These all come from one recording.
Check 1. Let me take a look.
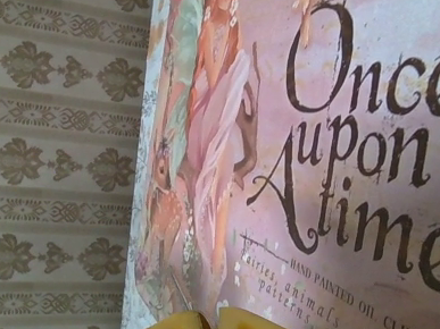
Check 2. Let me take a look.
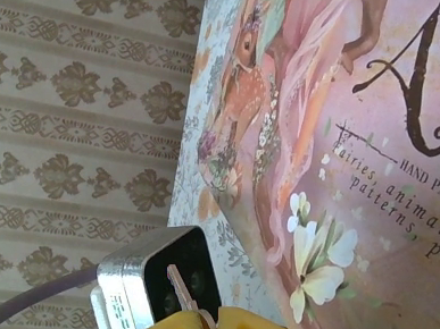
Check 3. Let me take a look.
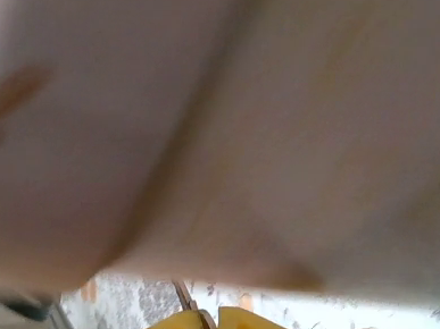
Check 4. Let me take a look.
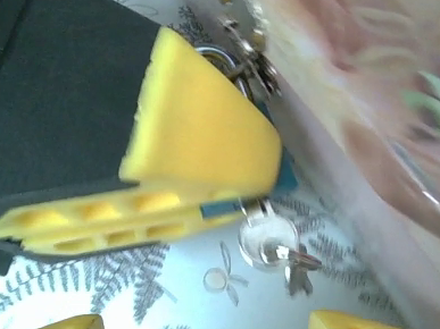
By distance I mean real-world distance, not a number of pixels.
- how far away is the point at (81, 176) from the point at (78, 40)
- 3.1 cm
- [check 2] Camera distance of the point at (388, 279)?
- 9.4 cm
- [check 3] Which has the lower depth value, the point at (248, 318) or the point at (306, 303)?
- The point at (248, 318)
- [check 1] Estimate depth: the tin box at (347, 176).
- 10.2 cm
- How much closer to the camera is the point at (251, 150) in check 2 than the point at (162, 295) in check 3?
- 12.1 cm
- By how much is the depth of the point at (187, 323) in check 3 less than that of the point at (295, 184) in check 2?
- 5.8 cm
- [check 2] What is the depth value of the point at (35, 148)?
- 64.6 cm
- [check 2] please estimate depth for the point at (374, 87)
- 11.3 cm
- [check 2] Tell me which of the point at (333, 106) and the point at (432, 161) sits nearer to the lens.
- The point at (432, 161)
